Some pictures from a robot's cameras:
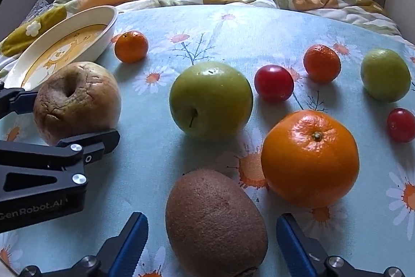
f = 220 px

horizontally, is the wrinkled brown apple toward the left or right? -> left
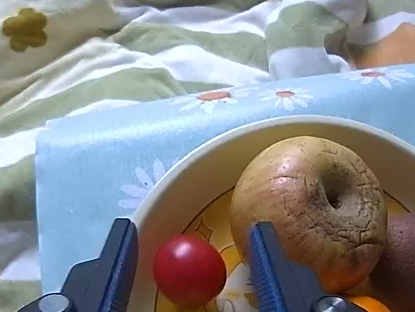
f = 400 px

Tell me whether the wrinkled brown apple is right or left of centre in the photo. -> right
